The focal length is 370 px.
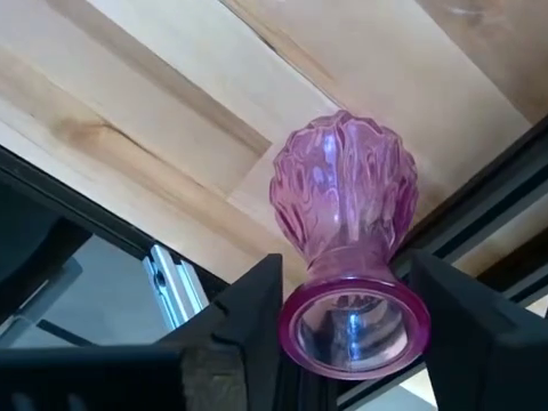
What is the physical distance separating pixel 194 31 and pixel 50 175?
117mm

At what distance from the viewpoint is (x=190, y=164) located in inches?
7.84

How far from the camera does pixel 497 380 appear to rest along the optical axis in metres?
0.058

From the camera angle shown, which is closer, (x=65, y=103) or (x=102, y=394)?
(x=102, y=394)

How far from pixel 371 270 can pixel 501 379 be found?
0.120ft

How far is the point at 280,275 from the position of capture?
0.101 meters

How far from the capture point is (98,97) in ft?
0.613

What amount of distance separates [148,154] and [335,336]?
14.5 centimetres

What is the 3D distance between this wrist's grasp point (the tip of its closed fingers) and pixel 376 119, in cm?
9.1

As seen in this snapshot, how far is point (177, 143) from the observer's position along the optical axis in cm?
19.3

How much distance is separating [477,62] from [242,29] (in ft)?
0.336

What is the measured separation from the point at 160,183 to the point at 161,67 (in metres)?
0.062

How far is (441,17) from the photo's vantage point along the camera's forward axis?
145 mm

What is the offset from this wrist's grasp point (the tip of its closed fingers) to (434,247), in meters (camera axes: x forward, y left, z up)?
(0.076, -0.061, -0.003)

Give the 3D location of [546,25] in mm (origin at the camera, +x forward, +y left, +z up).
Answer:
(140, -111, 74)

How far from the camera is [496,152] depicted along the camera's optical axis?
170 mm

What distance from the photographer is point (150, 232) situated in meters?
0.227

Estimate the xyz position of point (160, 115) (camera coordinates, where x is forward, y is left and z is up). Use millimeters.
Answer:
(187, 55, 44)

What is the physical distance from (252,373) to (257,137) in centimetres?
13.0

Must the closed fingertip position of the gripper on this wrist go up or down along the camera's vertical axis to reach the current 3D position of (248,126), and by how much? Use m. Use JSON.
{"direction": "up", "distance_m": 0.057}

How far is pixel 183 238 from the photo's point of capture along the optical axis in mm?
226

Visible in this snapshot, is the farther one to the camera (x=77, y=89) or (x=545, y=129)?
(x=77, y=89)

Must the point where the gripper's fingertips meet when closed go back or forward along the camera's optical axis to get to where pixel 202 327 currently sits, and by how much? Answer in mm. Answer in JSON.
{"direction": "back", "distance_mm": 42}

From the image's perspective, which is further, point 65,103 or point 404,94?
point 65,103

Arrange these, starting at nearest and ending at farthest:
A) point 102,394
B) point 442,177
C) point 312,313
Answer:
point 102,394, point 312,313, point 442,177

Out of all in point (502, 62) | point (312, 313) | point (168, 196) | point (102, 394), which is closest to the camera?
point (102, 394)

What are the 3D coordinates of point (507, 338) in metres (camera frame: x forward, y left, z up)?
(0.056, -0.037, -0.021)
